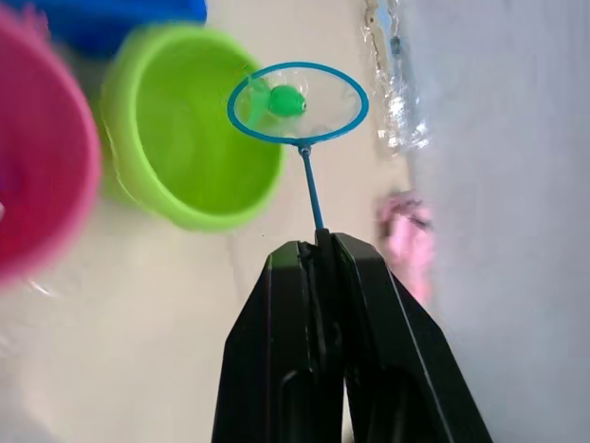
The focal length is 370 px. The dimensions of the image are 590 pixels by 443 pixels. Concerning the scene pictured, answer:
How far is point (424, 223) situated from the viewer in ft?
1.967

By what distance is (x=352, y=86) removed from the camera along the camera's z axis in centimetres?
19.6

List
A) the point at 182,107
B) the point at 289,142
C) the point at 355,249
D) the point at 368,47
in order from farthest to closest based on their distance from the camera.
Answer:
the point at 368,47 > the point at 182,107 > the point at 289,142 > the point at 355,249

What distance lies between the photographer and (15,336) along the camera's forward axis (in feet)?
0.686

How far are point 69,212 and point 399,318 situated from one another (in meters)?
0.159

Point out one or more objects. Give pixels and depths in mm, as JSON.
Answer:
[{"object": "green fish", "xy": [286, 100], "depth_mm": 193}]

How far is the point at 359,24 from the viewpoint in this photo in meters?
0.496

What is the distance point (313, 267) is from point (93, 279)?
212 millimetres

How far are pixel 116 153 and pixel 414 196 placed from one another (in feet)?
1.707

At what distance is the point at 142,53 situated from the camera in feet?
0.608

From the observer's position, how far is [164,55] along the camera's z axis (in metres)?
0.204

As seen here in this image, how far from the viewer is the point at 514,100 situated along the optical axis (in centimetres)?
51.5

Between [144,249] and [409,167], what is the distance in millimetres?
459

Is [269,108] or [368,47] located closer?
[269,108]

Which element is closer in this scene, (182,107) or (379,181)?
(182,107)

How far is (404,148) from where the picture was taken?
58.6 cm

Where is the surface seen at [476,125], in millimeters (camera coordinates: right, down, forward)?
(273, -144, 555)

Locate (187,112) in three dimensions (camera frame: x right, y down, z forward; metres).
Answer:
(-0.079, -0.080, 0.271)
